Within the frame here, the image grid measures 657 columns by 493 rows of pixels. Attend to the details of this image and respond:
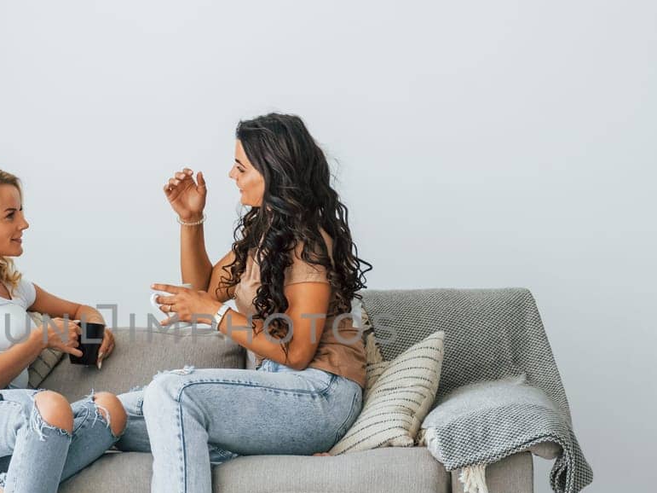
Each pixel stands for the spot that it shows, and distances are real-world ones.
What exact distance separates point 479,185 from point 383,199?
0.27 metres

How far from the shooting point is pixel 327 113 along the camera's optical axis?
3.80 m

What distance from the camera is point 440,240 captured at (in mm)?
3788

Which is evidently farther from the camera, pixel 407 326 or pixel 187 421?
pixel 407 326

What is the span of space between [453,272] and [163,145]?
2.99 feet

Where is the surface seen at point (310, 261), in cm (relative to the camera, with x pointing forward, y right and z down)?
(279, -4, 3)

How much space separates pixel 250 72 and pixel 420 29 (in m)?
0.49

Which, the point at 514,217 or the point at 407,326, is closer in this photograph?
the point at 407,326

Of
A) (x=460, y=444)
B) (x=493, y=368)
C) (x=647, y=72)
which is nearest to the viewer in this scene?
(x=460, y=444)

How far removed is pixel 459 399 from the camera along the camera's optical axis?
9.18ft

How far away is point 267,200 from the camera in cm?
288

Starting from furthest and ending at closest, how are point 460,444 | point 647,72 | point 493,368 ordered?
point 647,72, point 493,368, point 460,444

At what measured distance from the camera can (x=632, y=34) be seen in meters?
3.78

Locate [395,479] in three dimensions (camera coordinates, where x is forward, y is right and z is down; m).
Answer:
(2.62, 0.13, 0.46)

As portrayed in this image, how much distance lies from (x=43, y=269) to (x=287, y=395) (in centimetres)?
132

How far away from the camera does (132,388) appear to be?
10.2ft

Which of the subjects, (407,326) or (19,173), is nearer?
(407,326)

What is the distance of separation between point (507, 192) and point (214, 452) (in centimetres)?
142

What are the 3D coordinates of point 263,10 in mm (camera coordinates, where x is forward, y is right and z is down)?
(3818, -188, -674)

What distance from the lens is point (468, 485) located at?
259 centimetres

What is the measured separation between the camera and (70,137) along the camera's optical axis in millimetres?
3823

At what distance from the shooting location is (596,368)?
376 cm

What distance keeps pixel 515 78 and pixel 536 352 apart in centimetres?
98
